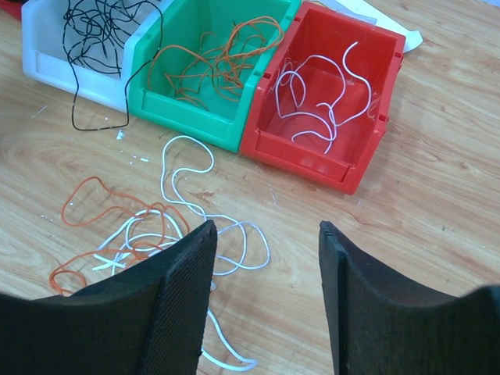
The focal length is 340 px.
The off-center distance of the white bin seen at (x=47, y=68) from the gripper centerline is 23.4 cm to the left.
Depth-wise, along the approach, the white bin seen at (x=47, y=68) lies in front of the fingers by 22.8 cm.
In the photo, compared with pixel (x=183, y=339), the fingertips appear higher.
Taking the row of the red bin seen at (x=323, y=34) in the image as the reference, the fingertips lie below it.
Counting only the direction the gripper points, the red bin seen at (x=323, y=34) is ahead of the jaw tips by 29.4 cm.
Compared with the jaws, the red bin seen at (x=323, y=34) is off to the right.
